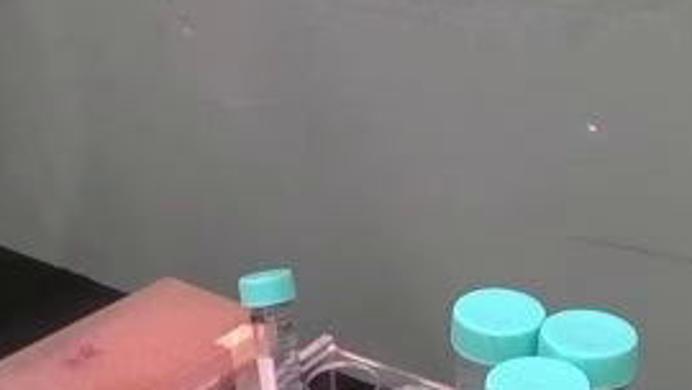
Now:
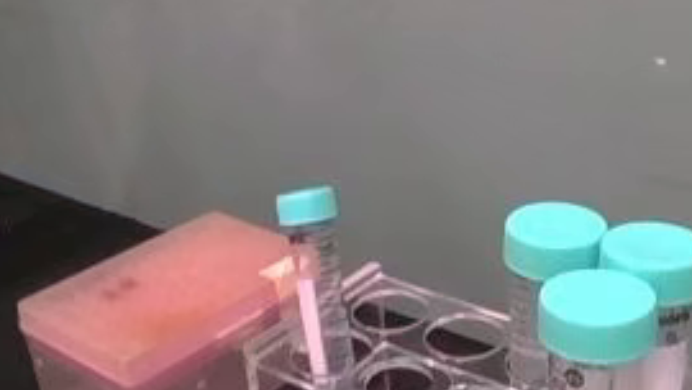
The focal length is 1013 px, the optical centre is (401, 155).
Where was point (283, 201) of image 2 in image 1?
[245, 283]
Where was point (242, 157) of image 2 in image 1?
[185, 206]
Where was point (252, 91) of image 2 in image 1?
[197, 142]
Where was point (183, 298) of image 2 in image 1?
[143, 367]
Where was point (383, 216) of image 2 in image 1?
[324, 267]
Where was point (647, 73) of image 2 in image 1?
[579, 139]
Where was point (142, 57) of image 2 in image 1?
[86, 105]
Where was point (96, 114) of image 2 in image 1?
[37, 159]
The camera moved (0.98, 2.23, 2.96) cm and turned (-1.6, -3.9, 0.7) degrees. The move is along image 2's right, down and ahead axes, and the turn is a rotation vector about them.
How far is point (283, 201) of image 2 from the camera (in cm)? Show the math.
Same point in image 1: (245, 283)
Lens distortion: small
With the camera's turn undone = (245, 283) rotated by (1.6, 3.9, -0.7) degrees = (317, 255)
Shift in y = 255 - 201 = 54 px
Pixels from centre = 255 - 155 = 100 px
Depth = (focal length * move down - pixels from centre * move ahead) / shift = (1013 * 2.23 - 100 * 2.96) / 54 = (2258.99 - 296) / 54 = 1962.99 / 54 = 36.4 cm
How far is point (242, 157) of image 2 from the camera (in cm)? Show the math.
Same point in image 1: (185, 206)
Lens distortion: small
With the camera's turn undone = (185, 206) rotated by (1.6, 3.9, -0.7) degrees = (257, 179)
Shift in y = 179 - 157 = 22 px
Pixels from centre = 179 - 155 = 24 px
Depth = (focal length * move down - pixels from centre * move ahead) / shift = (1013 * 2.23 - 24 * 2.96) / 22 = (2258.99 - 71.04) / 22 = 2187.95 / 22 = 99.5 cm
